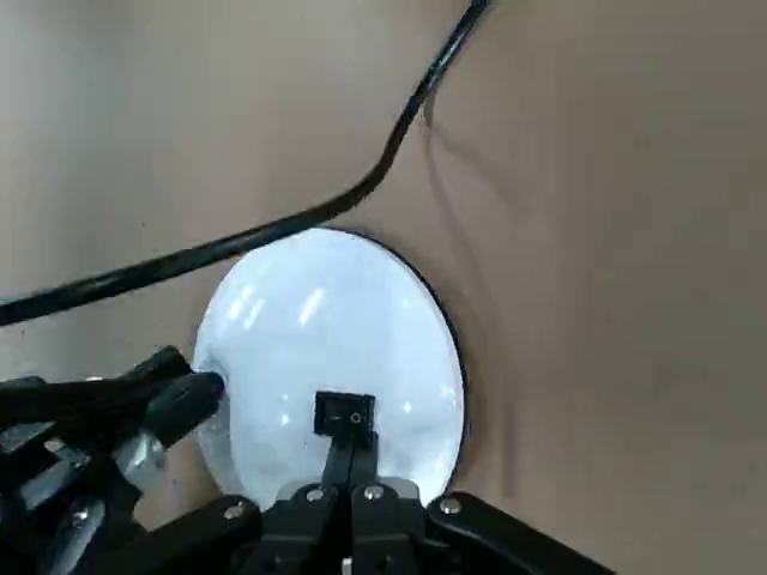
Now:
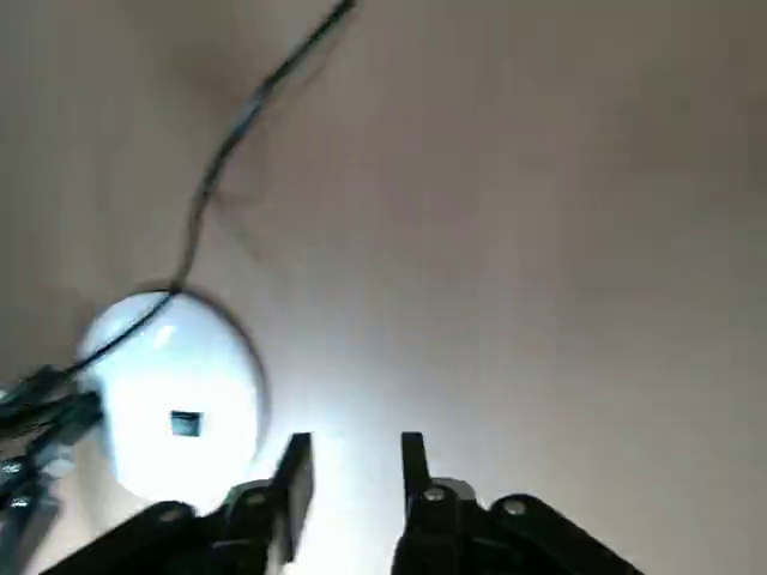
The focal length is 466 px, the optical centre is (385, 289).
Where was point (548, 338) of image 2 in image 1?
out of view
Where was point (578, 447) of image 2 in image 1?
out of view
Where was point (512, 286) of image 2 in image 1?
out of view
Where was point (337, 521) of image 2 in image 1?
out of view
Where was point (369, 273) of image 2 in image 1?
out of view
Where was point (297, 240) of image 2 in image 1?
[618, 178]
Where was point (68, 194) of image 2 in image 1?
[242, 151]
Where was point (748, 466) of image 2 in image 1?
out of view
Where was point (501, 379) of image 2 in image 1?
out of view
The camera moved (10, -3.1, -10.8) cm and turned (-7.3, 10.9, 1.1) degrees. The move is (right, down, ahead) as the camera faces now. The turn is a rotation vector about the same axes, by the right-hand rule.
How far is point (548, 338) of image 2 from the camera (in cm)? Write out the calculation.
Same point in image 1: out of view, so can't triangulate
Estimated depth ≈ 24.2 cm
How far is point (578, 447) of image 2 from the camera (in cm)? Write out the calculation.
Same point in image 1: out of view, so can't triangulate
Estimated depth ≈ 24.2 cm
